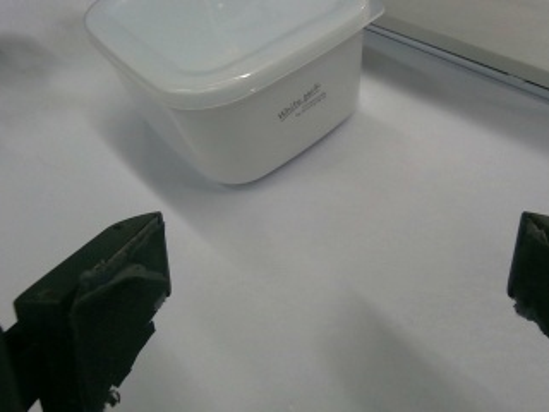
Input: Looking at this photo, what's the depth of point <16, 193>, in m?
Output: 0.22 meters
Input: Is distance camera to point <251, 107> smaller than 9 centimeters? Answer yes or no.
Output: no
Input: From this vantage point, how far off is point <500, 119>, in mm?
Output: 197 millimeters
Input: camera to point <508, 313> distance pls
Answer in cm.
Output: 14 centimeters
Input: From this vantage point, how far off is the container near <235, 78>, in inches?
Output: 6 inches
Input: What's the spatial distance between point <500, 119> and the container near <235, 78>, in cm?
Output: 15 centimeters
